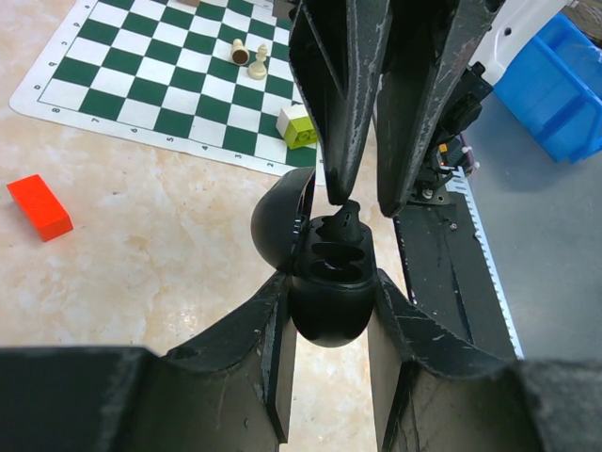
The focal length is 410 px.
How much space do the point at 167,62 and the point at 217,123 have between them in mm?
108

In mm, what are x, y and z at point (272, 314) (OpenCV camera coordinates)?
(-7, 21, 98)

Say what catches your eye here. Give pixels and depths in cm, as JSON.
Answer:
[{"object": "yellow-and-white block", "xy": [299, 125], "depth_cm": 47.7}, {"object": "black charging case", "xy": [333, 307], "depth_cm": 10.4}, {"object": "red block", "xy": [40, 207], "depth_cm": 34.9}, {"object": "black earbud", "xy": [344, 217], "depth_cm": 13.3}]

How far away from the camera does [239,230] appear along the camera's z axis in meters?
0.421

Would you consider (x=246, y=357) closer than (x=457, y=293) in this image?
Yes

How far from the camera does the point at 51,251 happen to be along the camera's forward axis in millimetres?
358

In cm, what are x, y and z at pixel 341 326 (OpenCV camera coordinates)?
(1.1, 2.6, 10.7)

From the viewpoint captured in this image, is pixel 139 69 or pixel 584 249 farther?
pixel 584 249

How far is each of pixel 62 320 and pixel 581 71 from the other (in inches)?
33.25

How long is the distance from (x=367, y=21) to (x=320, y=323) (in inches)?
3.67

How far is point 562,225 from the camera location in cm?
57.3

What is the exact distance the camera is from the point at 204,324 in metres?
0.364

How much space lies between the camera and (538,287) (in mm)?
495

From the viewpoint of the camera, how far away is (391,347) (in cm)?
7.9

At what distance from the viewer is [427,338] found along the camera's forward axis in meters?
0.082

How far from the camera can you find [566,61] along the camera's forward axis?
0.695 m

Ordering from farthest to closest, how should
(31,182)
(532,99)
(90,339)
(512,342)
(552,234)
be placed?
(532,99) > (552,234) > (512,342) > (31,182) > (90,339)

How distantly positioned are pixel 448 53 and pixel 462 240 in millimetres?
402
